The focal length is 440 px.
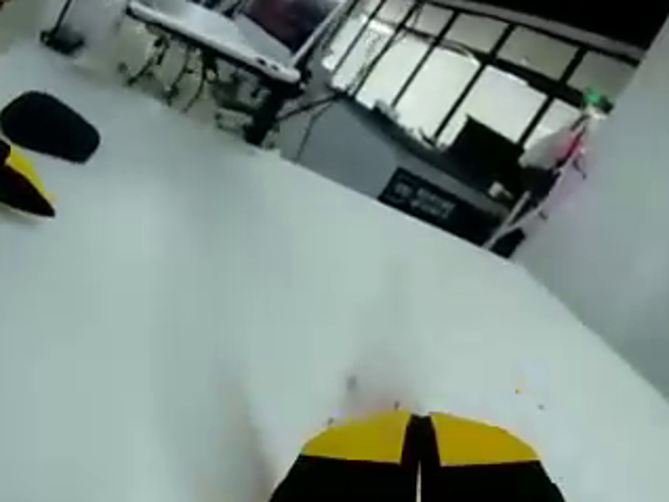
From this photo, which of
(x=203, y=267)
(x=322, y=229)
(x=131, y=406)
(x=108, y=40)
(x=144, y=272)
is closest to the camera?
(x=131, y=406)

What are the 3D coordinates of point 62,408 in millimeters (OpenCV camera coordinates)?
(-126, 73, 166)

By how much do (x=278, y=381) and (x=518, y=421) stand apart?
0.783ft

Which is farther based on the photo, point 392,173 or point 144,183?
point 392,173

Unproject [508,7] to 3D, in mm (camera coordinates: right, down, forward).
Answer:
(1720, -2514, 3818)

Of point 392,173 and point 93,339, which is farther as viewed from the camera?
point 392,173

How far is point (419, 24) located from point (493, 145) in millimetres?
2682

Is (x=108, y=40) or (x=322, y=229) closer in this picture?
(x=322, y=229)

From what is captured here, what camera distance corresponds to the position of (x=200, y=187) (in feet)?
1.47

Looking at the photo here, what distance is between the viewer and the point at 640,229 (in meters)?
2.11

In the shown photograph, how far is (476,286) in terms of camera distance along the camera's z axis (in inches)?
27.01

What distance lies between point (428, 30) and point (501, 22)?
1.07 meters

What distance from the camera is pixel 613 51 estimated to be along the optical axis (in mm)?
2906

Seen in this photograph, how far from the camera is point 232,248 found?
1.248 ft

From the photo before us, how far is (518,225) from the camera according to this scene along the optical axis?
2556 millimetres

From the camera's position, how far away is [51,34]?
103.45 inches

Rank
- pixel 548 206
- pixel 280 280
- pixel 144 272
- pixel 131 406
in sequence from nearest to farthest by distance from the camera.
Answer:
pixel 131 406
pixel 144 272
pixel 280 280
pixel 548 206

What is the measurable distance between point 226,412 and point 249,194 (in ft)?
1.06

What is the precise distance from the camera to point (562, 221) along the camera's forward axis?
8.036ft

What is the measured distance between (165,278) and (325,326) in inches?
5.21

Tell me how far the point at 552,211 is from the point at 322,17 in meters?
2.37

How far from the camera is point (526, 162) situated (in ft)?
8.01

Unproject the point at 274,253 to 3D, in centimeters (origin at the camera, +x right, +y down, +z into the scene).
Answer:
(-5.7, 0.2, 41.7)
